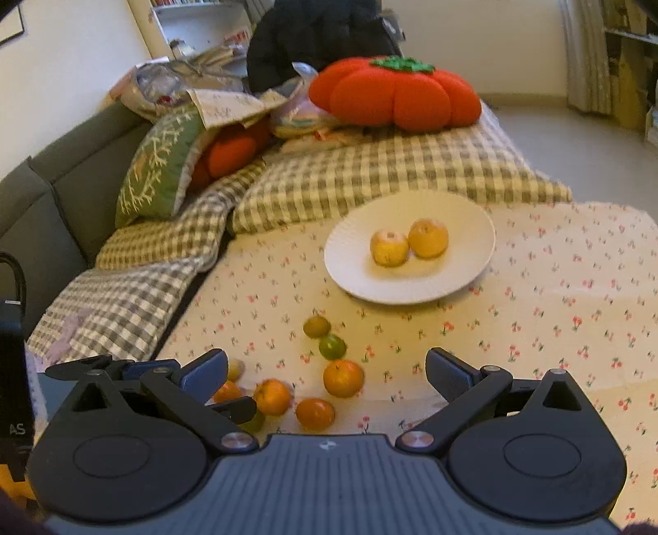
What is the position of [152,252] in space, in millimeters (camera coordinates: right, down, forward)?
(-390, -63, 606)

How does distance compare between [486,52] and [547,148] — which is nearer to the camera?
[547,148]

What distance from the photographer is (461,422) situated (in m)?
0.062

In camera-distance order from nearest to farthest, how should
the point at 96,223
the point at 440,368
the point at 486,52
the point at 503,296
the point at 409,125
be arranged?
the point at 440,368, the point at 503,296, the point at 409,125, the point at 96,223, the point at 486,52

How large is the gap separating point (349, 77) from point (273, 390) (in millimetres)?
549

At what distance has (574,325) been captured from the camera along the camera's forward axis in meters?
0.245

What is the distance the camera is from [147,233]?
25.60 inches

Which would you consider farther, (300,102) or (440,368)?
(300,102)

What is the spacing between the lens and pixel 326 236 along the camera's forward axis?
482 millimetres

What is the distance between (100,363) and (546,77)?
267.0cm

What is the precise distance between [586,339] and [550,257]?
129 mm

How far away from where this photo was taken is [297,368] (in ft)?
1.089

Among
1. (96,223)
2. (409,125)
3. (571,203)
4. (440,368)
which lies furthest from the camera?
(96,223)

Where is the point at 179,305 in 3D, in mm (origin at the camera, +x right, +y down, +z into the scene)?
(-252, 44, 483)

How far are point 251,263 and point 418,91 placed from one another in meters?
0.432

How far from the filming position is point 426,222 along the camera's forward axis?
359 mm

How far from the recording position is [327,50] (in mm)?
948

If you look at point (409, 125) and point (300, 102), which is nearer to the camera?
point (409, 125)

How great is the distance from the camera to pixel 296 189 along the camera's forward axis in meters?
0.521

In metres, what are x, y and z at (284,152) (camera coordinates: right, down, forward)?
(-0.093, -0.282, 0.631)

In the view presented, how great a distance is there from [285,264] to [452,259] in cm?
25.3

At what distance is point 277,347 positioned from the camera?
363 mm

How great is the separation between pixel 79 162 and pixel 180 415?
107.9 cm
